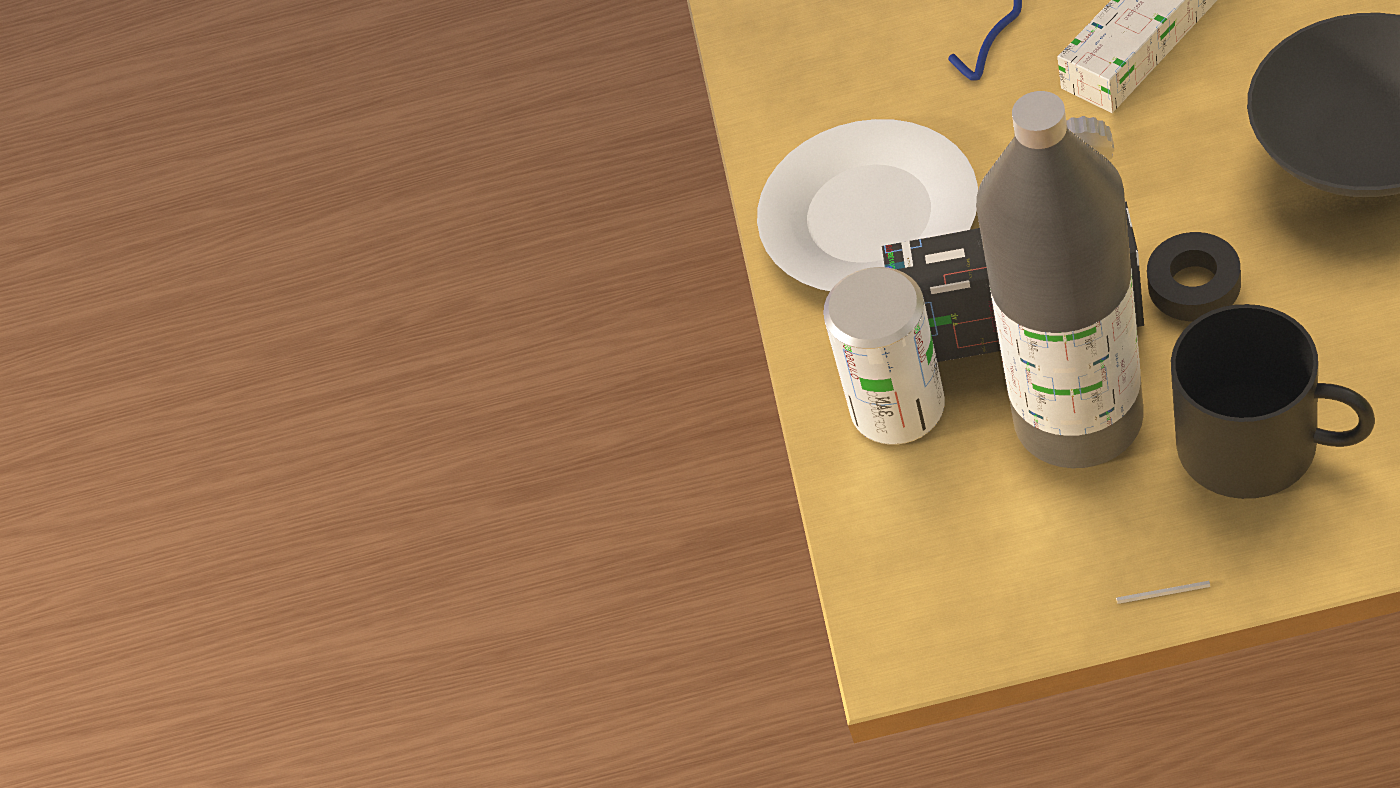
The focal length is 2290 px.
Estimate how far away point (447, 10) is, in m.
3.15
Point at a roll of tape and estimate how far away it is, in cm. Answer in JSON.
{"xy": [1192, 255], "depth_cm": 159.6}
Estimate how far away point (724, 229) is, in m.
2.83
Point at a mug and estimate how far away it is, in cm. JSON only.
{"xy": [1249, 383], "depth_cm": 153.5}
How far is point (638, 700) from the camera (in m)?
2.48
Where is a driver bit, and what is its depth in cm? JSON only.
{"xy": [1163, 592], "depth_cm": 146.1}
